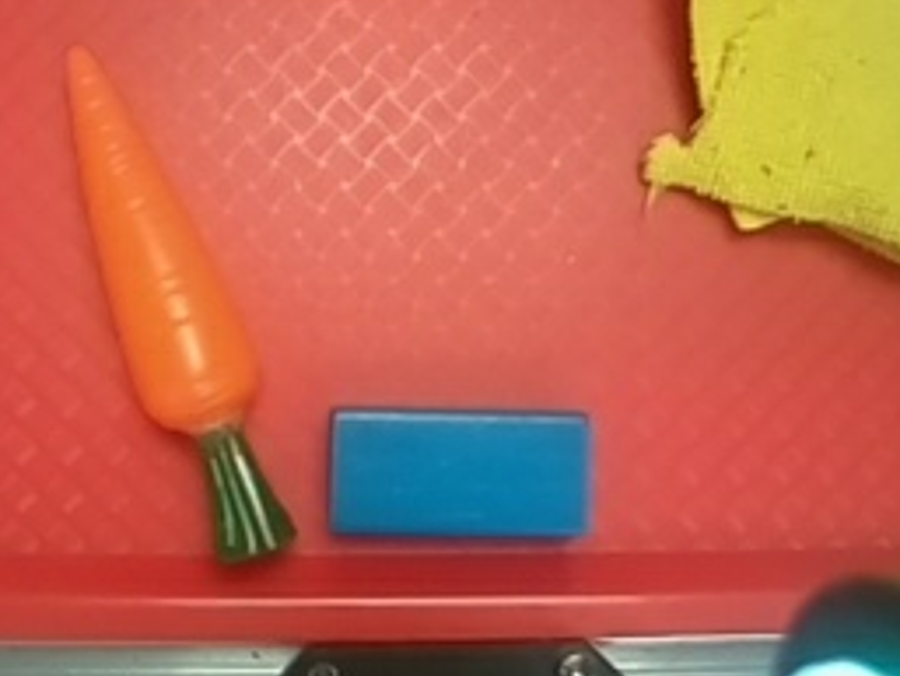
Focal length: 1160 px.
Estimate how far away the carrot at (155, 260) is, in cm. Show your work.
Real size ≈ 13.0 cm
Endpoints: (87, 54), (255, 559)
Size in the image = √((255 - 87)² + (559 - 54)²) = 532 px
Distance = focal length · real size / size in the image = 1160 · 13.0 / 532 = 28.3 cm
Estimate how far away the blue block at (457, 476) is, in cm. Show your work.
Real size ≈ 6.1 cm
Endpoints: (330, 476), (590, 476)
Size in the image = 590 - 330 = 260 px
Distance = focal length · real size / size in the image = 1160 · 6.1 / 260 = 27.2 cm
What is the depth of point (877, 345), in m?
0.288
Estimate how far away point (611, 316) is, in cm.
28.7
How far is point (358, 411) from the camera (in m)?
0.275
